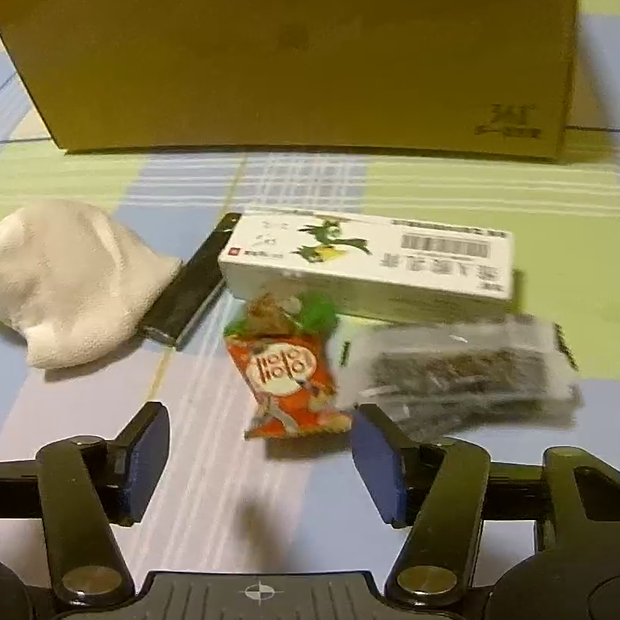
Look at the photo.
What's the spatial distance between the cardboard box at <355, 4> and the packet at <274, 345>?
A. 11.5 cm B. 16.5 cm
B
camera to the cardboard box at <355, 4> distance pls
A. 25.1 cm B. 117.6 cm C. 54.3 cm
A
Estimate the white carton's real width, not how big it looks in the image.
A. 7.4 cm B. 4.5 cm
B
